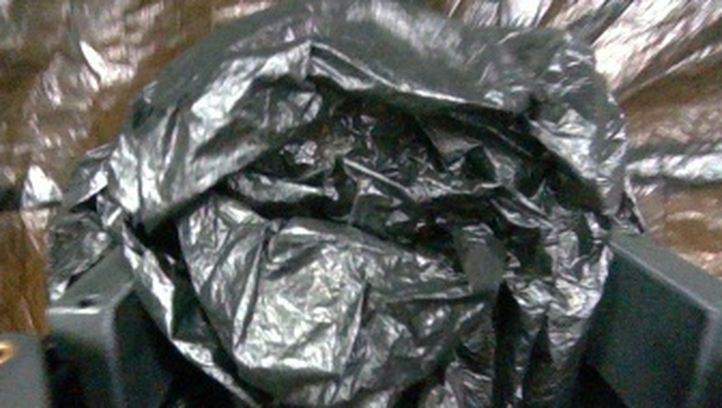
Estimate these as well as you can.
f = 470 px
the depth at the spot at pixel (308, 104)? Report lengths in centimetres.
Its depth is about 6.7 centimetres.
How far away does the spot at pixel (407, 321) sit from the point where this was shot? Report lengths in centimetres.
Somewhere near 6.2 centimetres.
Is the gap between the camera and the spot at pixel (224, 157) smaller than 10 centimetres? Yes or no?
Yes.
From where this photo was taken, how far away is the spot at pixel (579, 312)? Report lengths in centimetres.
It's 6.9 centimetres away.
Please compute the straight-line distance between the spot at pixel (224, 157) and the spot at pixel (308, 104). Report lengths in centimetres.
It comes to 1.4 centimetres.
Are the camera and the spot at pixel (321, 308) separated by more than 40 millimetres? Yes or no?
Yes.
